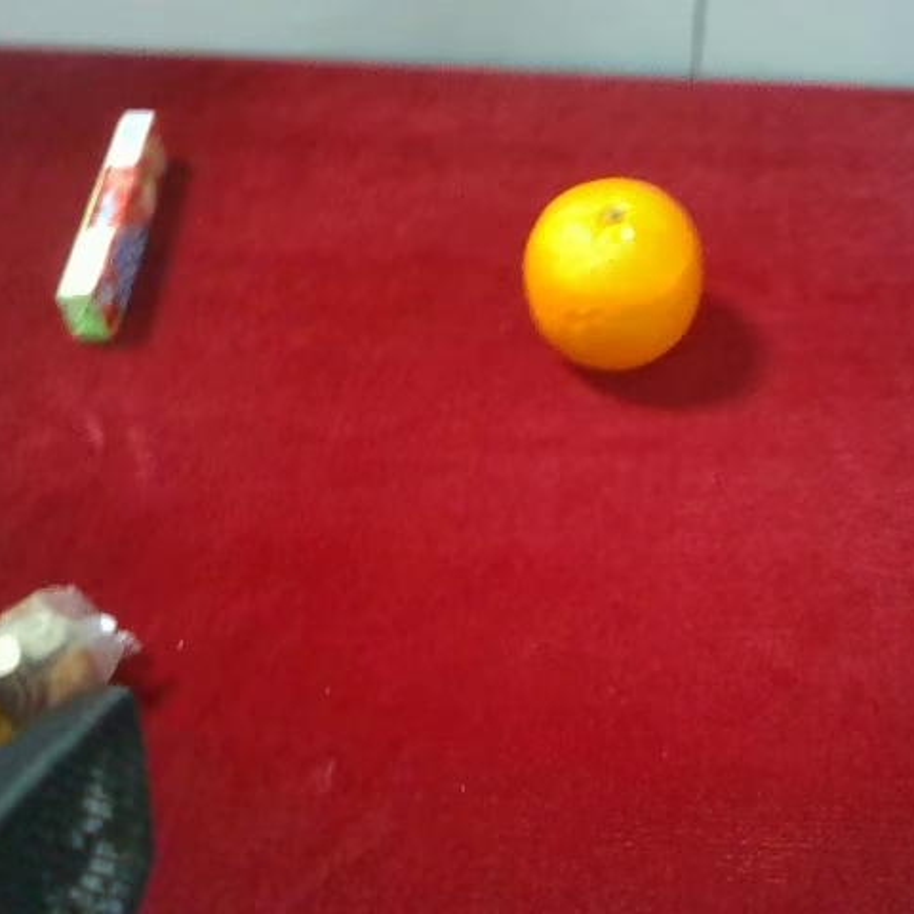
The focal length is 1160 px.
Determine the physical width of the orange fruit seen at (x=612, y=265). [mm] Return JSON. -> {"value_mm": 72}
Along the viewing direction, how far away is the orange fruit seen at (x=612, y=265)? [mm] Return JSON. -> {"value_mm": 450}
